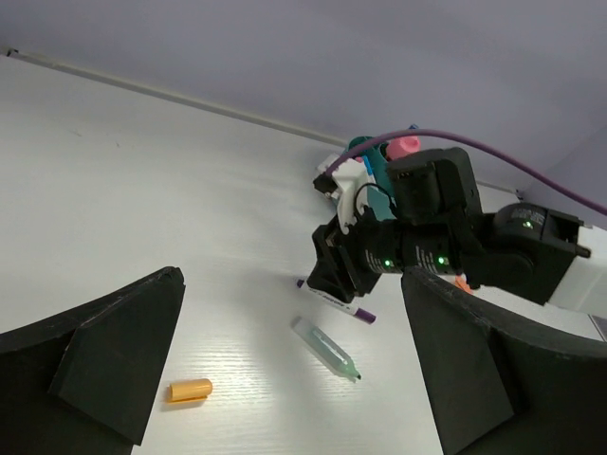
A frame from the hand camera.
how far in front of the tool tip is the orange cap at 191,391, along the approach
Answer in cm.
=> 2.6
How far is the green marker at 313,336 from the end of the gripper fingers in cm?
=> 33.2
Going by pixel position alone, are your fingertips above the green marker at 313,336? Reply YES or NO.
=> YES.
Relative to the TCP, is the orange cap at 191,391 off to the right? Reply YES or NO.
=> NO.
